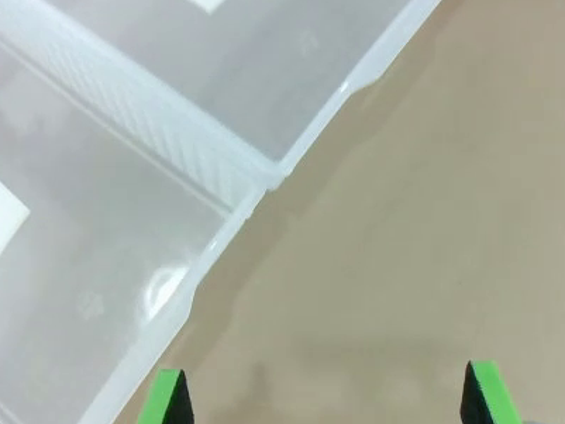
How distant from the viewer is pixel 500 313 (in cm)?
29.4

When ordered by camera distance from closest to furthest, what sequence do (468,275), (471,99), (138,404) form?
(138,404)
(468,275)
(471,99)

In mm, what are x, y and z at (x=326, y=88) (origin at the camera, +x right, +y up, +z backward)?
(27, 79, -318)

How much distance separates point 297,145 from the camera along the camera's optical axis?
0.771 feet

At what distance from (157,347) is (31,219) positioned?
14.1 cm

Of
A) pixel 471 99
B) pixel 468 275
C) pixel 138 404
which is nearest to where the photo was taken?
pixel 138 404

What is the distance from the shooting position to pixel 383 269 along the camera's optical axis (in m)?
0.297

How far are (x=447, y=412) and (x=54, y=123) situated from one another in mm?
304

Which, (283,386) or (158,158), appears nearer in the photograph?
(283,386)

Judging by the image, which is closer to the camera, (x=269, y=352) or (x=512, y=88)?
(x=269, y=352)

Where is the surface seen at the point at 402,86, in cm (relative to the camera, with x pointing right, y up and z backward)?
(7.7, 8.3, -32.3)

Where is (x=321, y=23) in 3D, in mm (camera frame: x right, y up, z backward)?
(25, 127, -328)

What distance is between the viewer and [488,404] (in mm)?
108

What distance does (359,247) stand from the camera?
0.983 feet

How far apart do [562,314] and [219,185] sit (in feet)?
0.760

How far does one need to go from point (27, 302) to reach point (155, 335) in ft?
0.405

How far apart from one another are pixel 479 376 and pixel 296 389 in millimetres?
178

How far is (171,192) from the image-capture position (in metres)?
0.301

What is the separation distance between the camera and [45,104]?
0.309 meters

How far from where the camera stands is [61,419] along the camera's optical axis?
0.270m

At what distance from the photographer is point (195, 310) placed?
28.9cm

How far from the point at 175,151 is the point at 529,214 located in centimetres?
22.4
